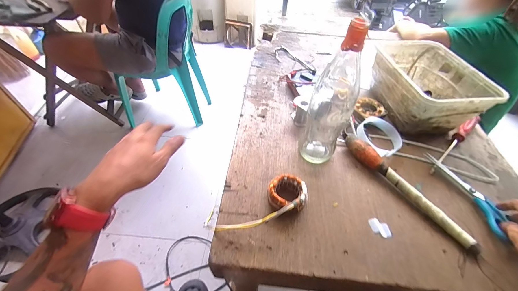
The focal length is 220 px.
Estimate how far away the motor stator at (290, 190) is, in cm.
42.7
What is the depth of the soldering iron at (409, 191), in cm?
45.1
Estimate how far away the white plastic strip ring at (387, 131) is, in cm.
53.5
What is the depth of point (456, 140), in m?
0.517
